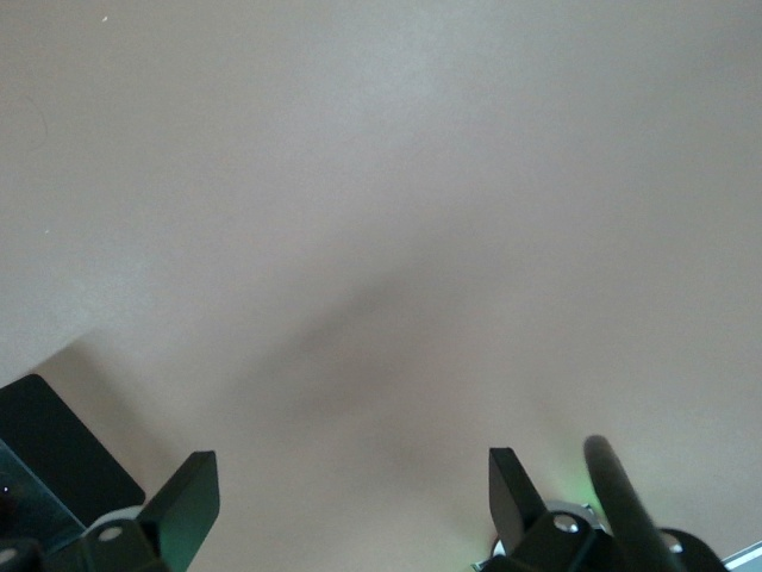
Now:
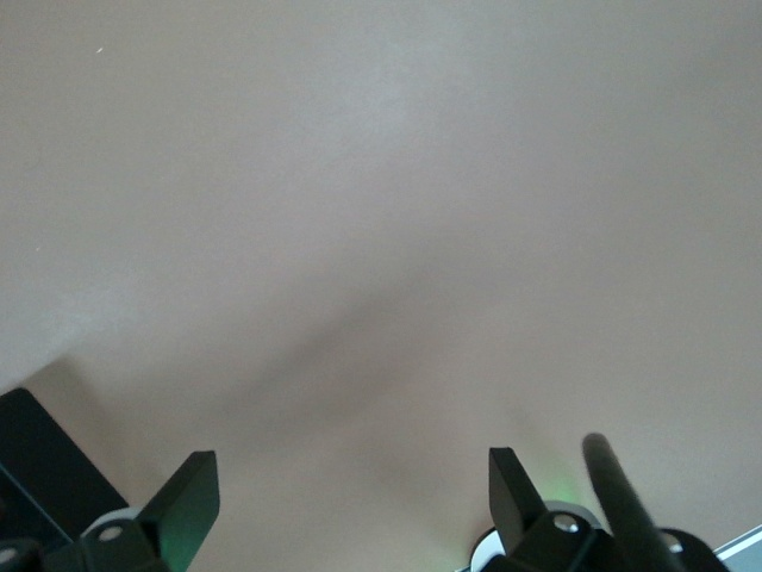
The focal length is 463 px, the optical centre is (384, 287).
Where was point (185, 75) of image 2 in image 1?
[196, 48]
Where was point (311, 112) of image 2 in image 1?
[329, 87]
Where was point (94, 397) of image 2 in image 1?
[107, 383]
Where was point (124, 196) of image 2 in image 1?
[134, 176]
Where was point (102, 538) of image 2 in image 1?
on the gripper
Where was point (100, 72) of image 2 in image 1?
[107, 44]
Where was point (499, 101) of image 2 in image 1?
[530, 75]
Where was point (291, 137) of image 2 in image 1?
[308, 114]
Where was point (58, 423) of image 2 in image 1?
[72, 409]
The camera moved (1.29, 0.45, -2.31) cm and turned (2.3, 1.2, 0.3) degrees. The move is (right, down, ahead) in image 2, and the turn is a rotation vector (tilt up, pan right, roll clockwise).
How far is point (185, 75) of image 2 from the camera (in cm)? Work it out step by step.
Same point in image 1: (196, 48)
Lens distortion: small
Without the rotation = (196, 48) rotated by (-2.3, -1.2, -0.3) degrees = (187, 70)
Disparity in y = 70 - 75 = -5 px, too small to triangulate
Estimated depth: about 50.5 cm
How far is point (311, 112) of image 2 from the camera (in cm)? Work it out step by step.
Same point in image 1: (329, 87)
Lens distortion: small
Without the rotation = (329, 87) rotated by (-2.3, -1.2, -0.3) degrees = (319, 108)
Disparity in x = 319 - 311 = 8 px, too small to triangulate
Estimated depth: about 51.8 cm
